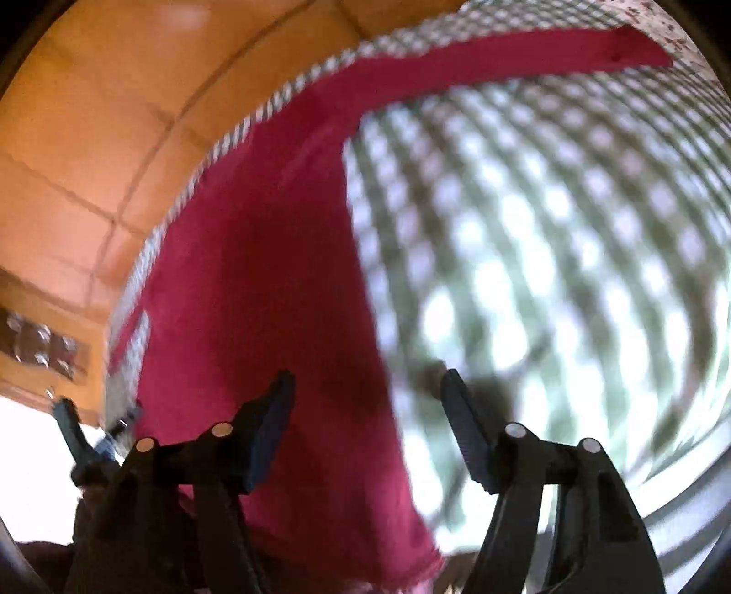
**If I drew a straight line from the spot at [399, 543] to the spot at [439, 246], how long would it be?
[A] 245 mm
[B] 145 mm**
[B] 145 mm

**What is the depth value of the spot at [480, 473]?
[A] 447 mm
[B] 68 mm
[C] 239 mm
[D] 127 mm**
[B] 68 mm

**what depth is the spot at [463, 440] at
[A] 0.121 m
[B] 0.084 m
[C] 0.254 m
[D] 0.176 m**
[B] 0.084 m

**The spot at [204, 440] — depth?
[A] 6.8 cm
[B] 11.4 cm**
[A] 6.8 cm

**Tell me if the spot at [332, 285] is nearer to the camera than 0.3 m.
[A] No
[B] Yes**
[B] Yes

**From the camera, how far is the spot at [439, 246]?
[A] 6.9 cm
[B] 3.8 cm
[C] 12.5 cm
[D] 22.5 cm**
[C] 12.5 cm

